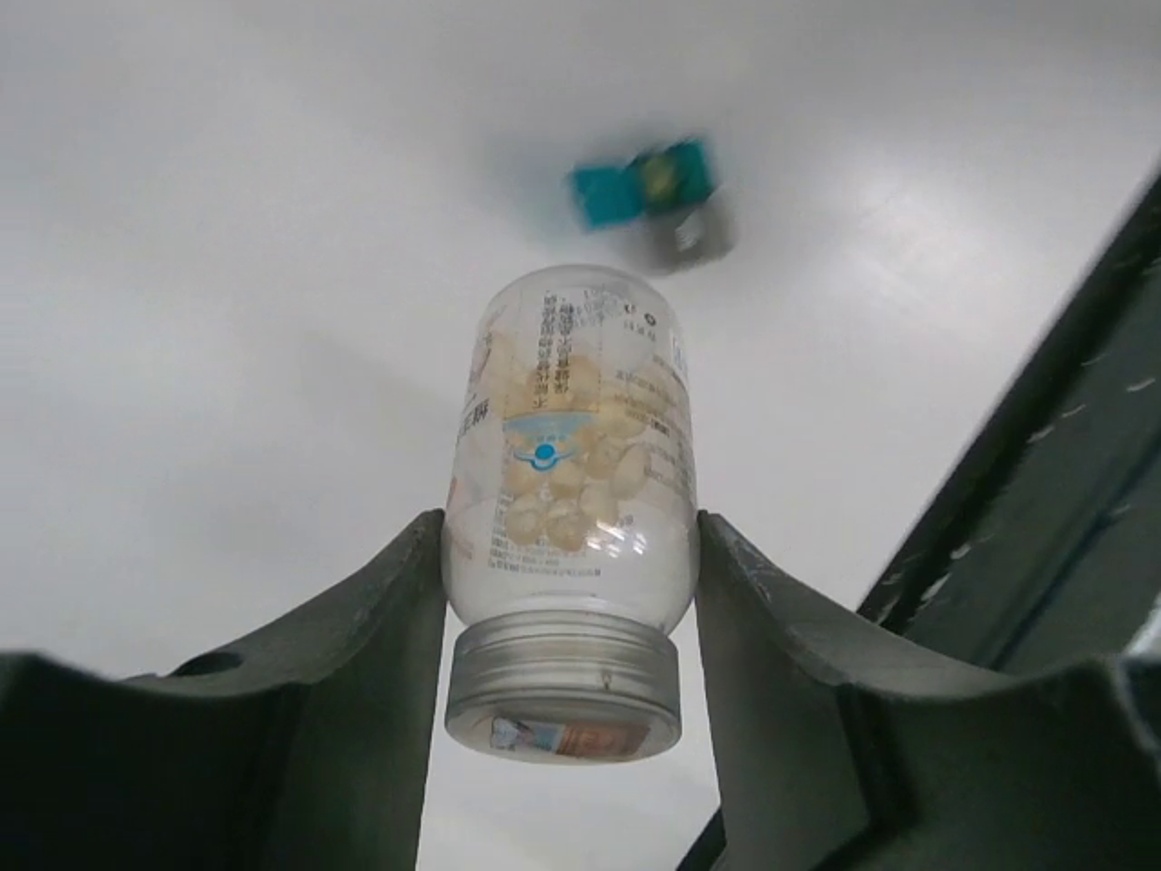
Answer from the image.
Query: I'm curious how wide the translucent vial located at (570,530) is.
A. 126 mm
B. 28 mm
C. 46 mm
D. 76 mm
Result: C.
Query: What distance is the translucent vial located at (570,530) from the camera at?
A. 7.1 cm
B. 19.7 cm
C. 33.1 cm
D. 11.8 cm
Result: D.
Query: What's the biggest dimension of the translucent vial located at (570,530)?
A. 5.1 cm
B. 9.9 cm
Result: B.
